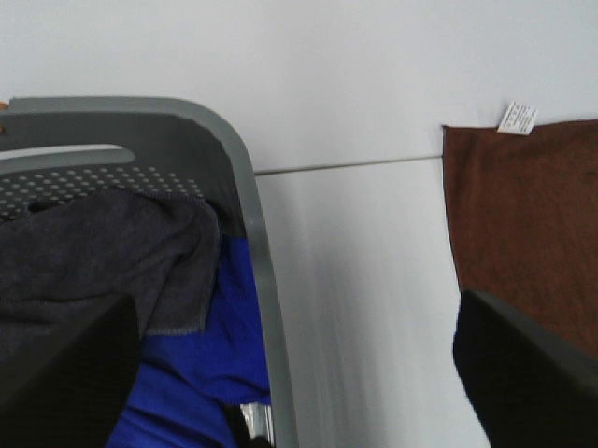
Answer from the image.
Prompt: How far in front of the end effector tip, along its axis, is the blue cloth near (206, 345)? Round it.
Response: 17 cm

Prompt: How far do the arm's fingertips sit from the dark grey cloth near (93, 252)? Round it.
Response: 25 cm

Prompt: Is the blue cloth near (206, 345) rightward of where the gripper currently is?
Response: no

